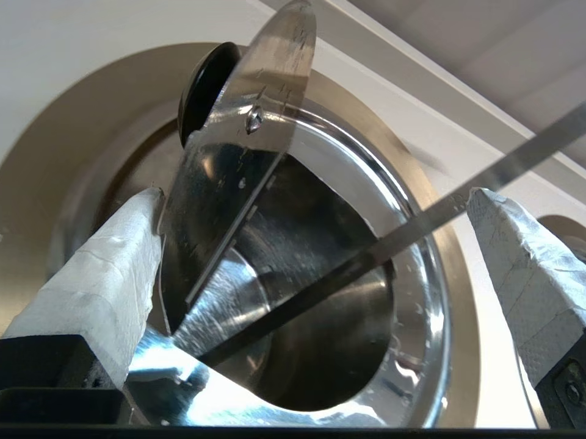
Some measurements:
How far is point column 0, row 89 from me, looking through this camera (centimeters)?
18.5 centimeters.
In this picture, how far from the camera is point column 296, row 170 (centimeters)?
25.9 centimeters.
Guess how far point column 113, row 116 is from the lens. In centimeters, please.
18.6 centimeters.
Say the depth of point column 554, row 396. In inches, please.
3.3 inches.
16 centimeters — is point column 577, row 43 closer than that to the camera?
No.
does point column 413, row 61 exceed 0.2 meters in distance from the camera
Yes.
